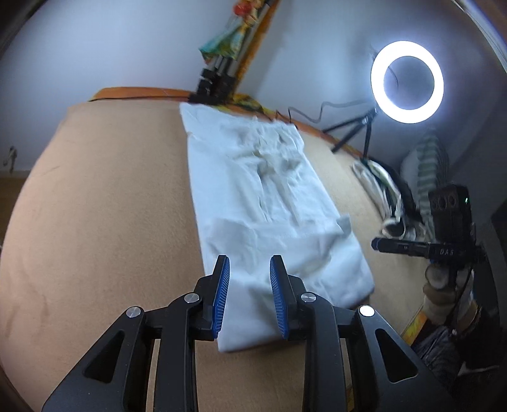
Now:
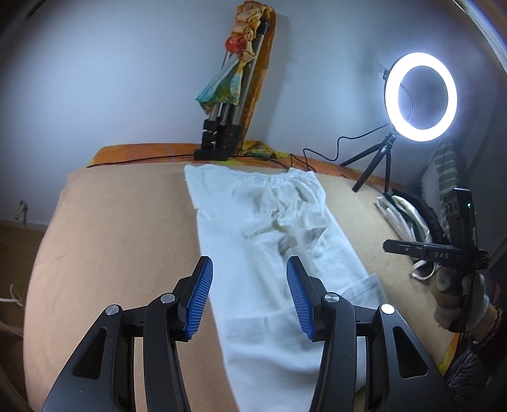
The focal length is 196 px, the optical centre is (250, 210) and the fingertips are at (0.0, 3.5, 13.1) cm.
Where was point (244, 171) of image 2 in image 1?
[232, 115]
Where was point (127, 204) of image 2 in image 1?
[124, 127]
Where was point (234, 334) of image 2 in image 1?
[213, 230]
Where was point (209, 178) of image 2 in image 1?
[201, 115]
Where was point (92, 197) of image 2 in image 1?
[91, 122]
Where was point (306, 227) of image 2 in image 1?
[284, 157]
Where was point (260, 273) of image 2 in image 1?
[240, 187]
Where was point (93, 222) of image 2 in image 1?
[90, 140]
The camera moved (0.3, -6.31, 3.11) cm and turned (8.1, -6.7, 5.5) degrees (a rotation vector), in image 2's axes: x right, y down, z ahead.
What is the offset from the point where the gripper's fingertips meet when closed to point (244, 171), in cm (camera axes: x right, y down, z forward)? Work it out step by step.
Same point in image 1: (232, 115)
Lens distortion: too large to triangulate
Depth by eye ≈ 34.9 cm
Right of the camera = (x - centre x) × depth / focal length = (244 - 250) × 34.9 / 196 = -1.1 cm
Down from the camera = (y - centre y) × depth / focal length = (171 - 210) × 34.9 / 196 = -6.9 cm
Offset = (right, down, depth) - fingertips = (-1.1, -6.9, 34.9) - (0.0, 3.5, 13.1) = (-1.1, -10.4, 21.8) cm
Would the fingertips close on that exact spot? no
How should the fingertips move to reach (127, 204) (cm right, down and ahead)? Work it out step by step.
Same point in image 1: (124, 127)
Lens distortion: too large to triangulate
Depth by eye ≈ 23.2 cm
Right of the camera ≈ -17.1 cm
Down from the camera ≈ -0.8 cm
Offset = (right, down, depth) - fingertips = (-17.1, -0.8, 23.2) - (0.0, 3.5, 13.1) = (-17.1, -4.3, 10.1) cm
Would the fingertips close on that exact spot? no
